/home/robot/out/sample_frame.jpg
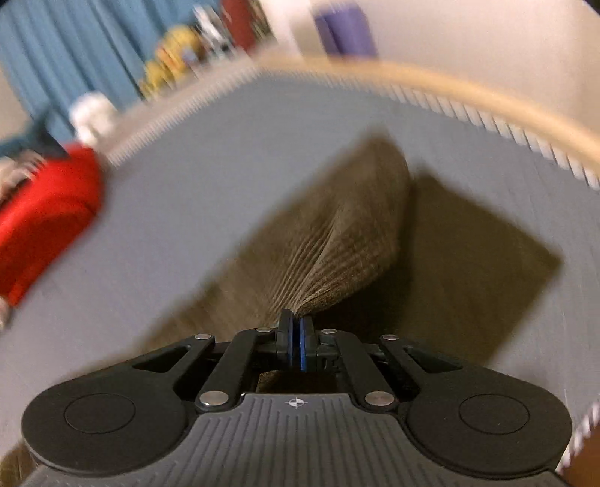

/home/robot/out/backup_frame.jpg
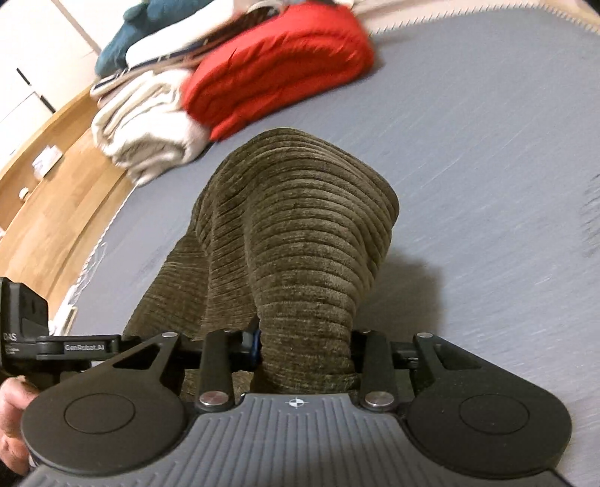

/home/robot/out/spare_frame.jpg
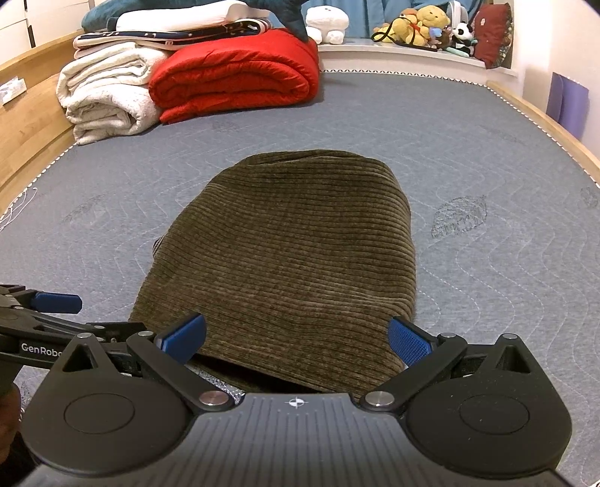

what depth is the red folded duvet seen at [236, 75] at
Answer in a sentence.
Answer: The camera is 73.1 cm from the red folded duvet seen at [236, 75].
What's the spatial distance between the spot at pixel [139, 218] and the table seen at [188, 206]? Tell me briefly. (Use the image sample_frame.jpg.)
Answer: ~16.2 cm
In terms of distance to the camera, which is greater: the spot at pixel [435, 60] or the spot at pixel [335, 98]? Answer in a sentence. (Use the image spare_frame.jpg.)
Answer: The spot at pixel [435, 60] is more distant.
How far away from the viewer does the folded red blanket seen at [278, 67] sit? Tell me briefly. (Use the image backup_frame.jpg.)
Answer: Close to 61.9 cm.
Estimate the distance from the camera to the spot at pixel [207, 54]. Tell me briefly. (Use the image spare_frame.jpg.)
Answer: 67.1 cm.
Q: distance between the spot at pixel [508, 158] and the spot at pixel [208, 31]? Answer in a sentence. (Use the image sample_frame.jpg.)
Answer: I get 140.8 cm.
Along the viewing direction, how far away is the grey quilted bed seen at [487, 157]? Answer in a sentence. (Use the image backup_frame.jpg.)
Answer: It's 29.7 cm away.
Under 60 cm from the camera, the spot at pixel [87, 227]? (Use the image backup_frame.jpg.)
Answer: no
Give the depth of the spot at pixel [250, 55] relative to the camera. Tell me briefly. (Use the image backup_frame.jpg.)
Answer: Estimated at 58.3 cm.
